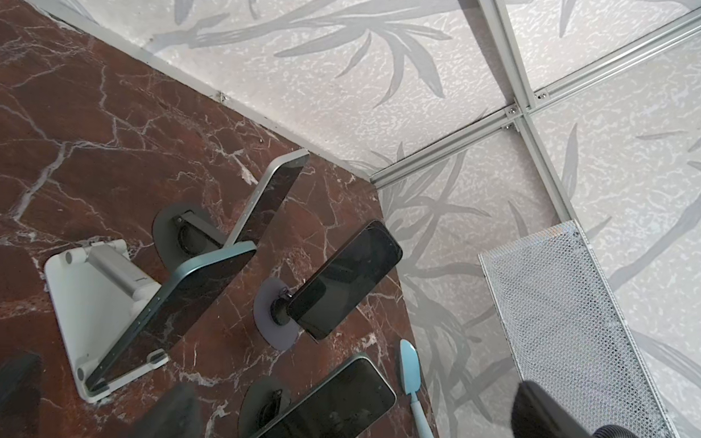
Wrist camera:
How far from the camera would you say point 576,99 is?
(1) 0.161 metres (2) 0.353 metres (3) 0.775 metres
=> (3) 0.775 metres
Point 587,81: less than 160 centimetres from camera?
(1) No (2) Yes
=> (2) Yes
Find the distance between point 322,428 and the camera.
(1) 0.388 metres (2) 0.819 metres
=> (1) 0.388 metres
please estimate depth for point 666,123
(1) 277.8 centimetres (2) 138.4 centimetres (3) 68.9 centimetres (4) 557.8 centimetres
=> (3) 68.9 centimetres
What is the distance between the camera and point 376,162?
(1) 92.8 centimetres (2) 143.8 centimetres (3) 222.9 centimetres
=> (1) 92.8 centimetres
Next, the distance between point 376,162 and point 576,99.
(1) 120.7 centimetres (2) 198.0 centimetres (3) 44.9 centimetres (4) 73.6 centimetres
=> (3) 44.9 centimetres
